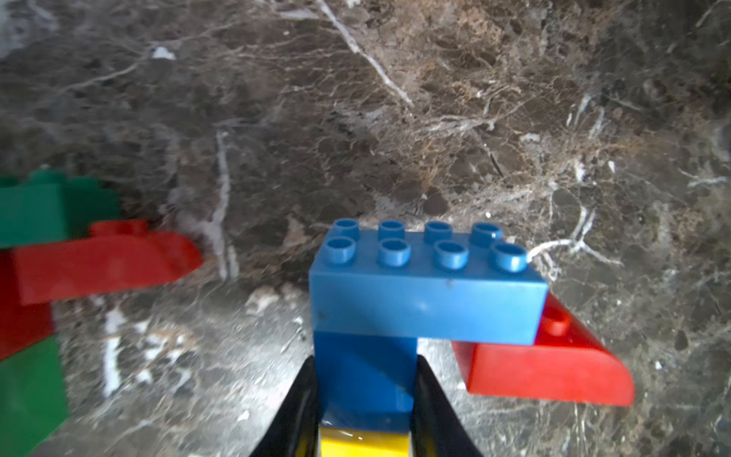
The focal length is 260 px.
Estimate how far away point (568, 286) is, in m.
0.183
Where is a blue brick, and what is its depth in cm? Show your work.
Position in the image: (366, 367)
Endpoints: (318, 379), (413, 386)
Size in the image = √((413 − 318)² + (386 − 379)²) = 95 px
Physical size ≈ 3.0 cm
Distance = focal length × physical size ÷ size in the image = 260 × 3.0 ÷ 95 = 8.2 cm
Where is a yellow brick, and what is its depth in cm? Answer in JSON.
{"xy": [341, 443], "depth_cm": 8.6}
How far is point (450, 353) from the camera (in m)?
0.163
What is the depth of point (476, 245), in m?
0.081
